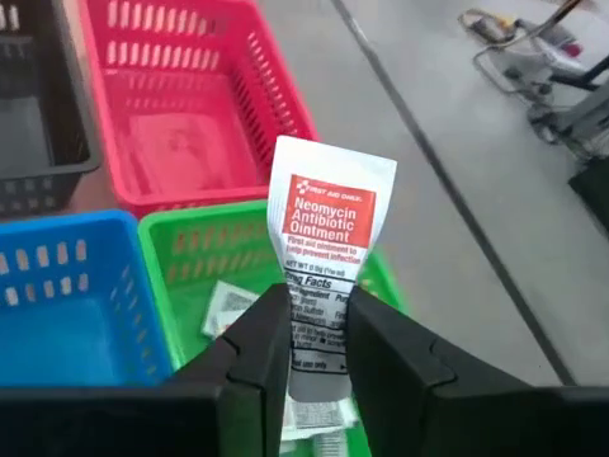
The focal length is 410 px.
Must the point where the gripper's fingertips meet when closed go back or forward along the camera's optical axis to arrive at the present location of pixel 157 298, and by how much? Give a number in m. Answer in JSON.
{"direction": "forward", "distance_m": 0.040}

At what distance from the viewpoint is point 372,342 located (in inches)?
3.20

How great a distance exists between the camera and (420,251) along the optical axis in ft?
5.040

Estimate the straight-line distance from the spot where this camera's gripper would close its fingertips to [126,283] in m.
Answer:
0.098

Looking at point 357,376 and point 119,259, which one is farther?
point 119,259

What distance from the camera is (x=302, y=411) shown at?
0.196m

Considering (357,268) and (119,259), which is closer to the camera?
(357,268)

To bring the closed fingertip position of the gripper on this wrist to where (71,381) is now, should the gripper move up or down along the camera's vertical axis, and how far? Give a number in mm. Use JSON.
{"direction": "down", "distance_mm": 48}

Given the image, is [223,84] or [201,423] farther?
[223,84]

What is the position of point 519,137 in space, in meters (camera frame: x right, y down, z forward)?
(1.149, -0.487, 2.291)

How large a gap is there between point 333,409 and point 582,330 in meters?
1.873

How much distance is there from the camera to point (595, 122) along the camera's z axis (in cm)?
248.8

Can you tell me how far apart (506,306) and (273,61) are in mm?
1583

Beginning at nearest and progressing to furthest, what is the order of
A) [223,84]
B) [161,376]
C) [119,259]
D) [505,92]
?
[161,376] < [119,259] < [223,84] < [505,92]

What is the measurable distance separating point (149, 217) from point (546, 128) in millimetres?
2748

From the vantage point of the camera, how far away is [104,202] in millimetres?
220

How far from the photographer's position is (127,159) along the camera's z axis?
240 millimetres

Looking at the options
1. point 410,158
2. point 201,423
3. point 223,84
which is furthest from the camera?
point 410,158

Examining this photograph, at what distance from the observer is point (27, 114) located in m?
0.224

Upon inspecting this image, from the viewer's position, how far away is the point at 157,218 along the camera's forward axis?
164 millimetres

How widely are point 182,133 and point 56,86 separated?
0.253 ft

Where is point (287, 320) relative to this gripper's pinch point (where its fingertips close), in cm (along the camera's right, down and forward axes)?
(-0.6, 0.1, -2.2)

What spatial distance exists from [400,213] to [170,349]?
4.951ft

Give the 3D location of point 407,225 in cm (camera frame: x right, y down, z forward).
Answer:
(38.5, -1.2, 158.4)

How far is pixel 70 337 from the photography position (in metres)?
0.179

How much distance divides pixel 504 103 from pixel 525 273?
114.6cm

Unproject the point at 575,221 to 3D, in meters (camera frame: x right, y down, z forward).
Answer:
(1.314, -0.034, 2.092)
